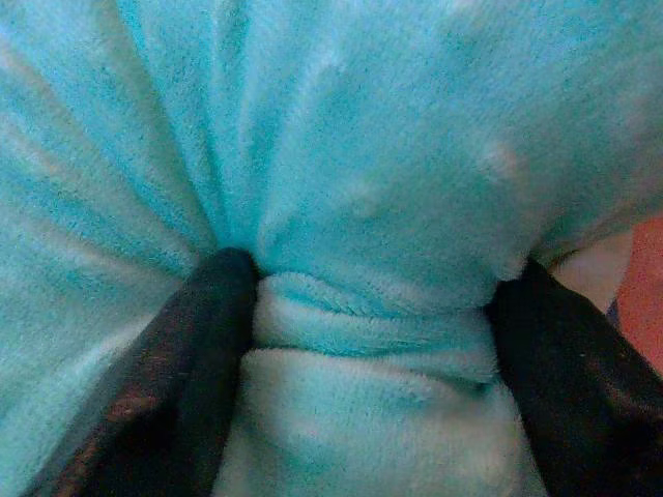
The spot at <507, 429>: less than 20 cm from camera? yes
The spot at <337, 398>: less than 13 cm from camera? yes
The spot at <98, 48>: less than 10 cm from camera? yes
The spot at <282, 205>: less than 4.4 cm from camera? no
